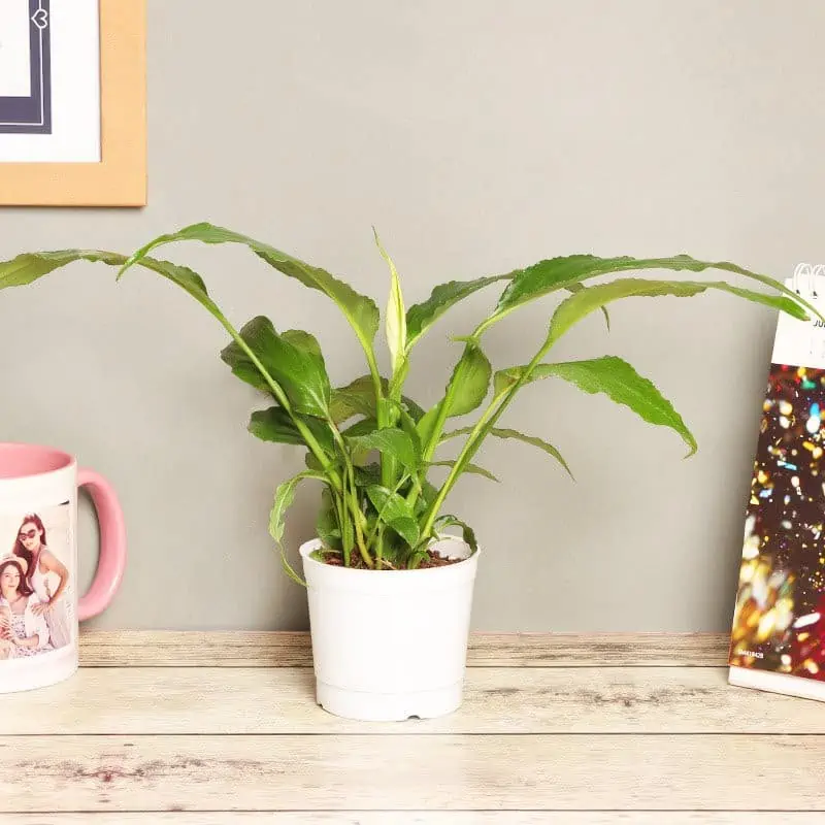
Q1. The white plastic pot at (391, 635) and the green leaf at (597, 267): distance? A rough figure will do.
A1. 23 cm

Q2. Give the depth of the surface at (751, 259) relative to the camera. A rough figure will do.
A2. 104 cm

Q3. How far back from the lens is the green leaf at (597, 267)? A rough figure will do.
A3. 86 cm

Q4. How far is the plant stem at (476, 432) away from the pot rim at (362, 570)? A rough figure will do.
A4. 11 cm

